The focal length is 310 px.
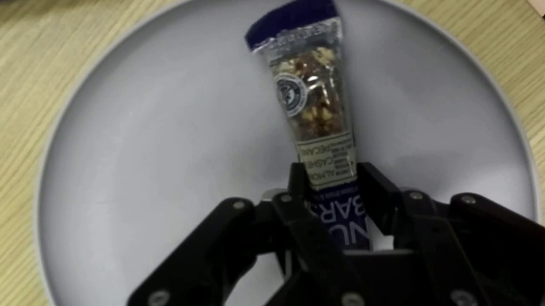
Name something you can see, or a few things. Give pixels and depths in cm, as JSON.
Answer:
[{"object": "nut bar", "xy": [317, 114], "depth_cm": 14.4}, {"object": "grey plate", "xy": [140, 136], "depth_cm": 17.0}]

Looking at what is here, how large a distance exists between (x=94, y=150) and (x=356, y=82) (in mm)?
146

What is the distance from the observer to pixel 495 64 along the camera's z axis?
167mm

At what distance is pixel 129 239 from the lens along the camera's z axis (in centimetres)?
17.9

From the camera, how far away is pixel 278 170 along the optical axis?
0.564 feet

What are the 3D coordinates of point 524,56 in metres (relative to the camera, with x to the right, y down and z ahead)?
(0.133, -0.050, 0.166)

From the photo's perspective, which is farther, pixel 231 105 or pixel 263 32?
pixel 231 105

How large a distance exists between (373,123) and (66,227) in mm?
178

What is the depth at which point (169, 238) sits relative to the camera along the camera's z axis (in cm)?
17.9

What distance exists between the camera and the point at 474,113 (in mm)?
161

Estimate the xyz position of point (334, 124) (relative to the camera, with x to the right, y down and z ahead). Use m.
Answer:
(0.028, -0.012, 0.144)

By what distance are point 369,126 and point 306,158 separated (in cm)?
4.4

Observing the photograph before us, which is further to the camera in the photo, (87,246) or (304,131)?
(87,246)

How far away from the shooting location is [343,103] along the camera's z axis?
14.5cm

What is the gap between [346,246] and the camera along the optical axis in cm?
15.0

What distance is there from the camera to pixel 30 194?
0.590 feet

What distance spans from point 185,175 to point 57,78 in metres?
0.088
